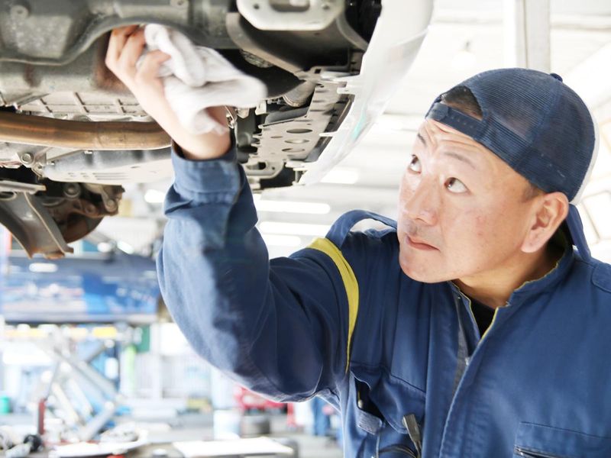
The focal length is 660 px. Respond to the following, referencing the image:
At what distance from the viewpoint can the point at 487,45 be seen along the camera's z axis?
4.67 m

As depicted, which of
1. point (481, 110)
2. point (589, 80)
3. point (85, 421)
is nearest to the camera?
point (481, 110)

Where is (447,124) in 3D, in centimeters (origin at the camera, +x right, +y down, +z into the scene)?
(31, -23, 142)

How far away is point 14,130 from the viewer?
4.73ft

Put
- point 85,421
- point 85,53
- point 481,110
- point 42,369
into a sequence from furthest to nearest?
point 42,369 → point 85,421 → point 481,110 → point 85,53

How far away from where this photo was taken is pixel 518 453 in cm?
134

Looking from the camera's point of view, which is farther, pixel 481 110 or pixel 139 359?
pixel 139 359

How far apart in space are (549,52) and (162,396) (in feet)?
30.8

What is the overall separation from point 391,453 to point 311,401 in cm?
691

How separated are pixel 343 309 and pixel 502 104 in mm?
550

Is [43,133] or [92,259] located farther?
[92,259]

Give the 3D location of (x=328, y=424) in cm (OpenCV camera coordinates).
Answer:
(28, 245, 820)

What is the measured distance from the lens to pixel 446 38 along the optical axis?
15.0ft

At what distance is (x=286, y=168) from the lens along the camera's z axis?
2.17 m

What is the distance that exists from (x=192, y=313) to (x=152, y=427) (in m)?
7.27

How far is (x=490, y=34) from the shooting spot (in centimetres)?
446

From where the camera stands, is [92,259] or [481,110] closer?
[481,110]

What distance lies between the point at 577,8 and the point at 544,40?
1854mm

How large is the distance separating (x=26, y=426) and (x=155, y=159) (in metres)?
7.68

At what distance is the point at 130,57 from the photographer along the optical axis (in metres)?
1.00

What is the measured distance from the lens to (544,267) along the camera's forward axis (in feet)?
5.18

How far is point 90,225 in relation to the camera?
2.68m

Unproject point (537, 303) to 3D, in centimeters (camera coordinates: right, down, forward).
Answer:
(52, 17, 146)
